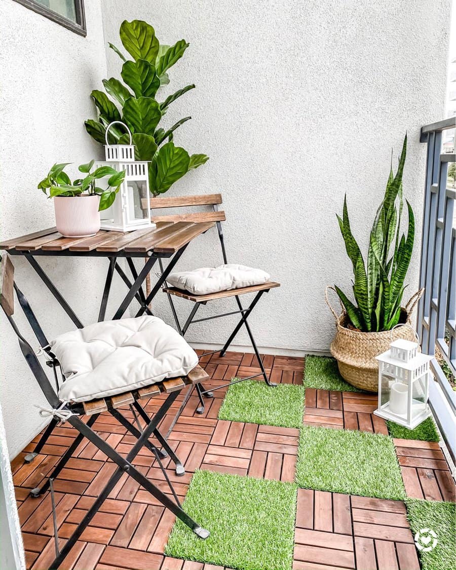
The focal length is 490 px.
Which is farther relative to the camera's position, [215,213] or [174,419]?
[215,213]

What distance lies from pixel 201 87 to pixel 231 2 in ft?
1.63

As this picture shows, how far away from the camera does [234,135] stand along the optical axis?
303 centimetres

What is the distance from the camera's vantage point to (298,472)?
2006mm

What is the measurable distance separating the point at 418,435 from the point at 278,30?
7.67 feet

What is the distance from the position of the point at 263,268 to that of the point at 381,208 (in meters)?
0.86

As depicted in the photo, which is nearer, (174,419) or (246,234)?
(174,419)

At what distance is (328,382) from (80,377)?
171 centimetres

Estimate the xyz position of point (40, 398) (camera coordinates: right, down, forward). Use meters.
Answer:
(-0.92, 0.56, 2.39)

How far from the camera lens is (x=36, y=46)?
2293mm

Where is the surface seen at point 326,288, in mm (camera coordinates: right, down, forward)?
(619, 19, 3062)

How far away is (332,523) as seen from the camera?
1.75m

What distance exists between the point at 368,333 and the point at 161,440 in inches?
49.9

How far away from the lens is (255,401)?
262 centimetres

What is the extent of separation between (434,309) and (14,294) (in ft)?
7.20

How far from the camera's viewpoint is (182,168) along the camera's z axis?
9.09 ft

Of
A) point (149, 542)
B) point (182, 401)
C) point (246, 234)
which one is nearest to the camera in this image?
point (149, 542)

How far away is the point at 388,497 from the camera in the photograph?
186cm

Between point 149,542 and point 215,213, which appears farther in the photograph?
point 215,213

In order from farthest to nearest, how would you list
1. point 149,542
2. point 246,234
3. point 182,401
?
point 246,234, point 182,401, point 149,542

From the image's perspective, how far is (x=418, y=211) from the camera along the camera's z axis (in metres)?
2.86

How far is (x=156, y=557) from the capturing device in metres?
1.62

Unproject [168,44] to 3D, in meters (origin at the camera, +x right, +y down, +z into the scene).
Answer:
(-0.37, -1.50, 3.02)
